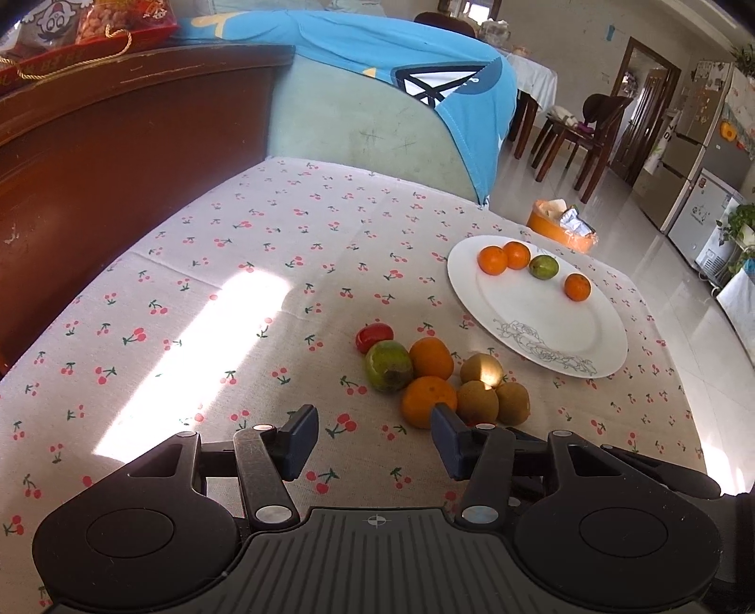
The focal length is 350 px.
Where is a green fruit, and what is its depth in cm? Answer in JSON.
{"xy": [389, 367], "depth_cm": 21.0}
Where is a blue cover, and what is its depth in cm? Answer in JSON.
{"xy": [452, 71], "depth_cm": 34.0}
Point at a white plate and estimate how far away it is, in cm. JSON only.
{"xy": [580, 339], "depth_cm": 29.9}
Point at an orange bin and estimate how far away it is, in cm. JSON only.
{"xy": [538, 222], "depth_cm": 81.3}
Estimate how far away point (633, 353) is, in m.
0.31
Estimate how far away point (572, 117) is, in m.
1.71
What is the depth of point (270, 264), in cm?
28.2
